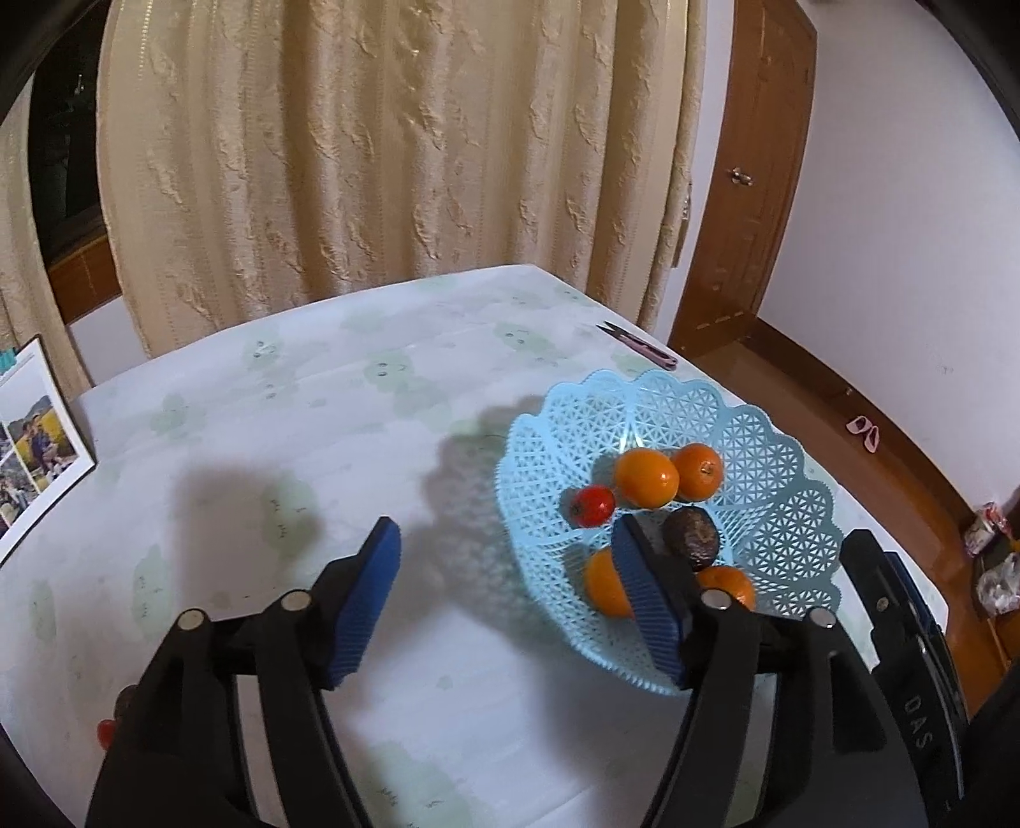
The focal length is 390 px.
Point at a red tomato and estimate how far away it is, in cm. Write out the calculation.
Location: (593, 504)
Edge pixels: (570, 506), (615, 506)
Apparent size = 615 - 570 = 45 px
True size ≈ 2.6 cm
Depth = focal length × true size / apparent size = 390 × 2.6 / 45 = 22.5 cm
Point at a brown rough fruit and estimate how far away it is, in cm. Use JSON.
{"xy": [688, 530], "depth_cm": 19.9}
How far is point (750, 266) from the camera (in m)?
1.60
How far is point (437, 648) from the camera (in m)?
0.17
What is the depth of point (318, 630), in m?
0.07
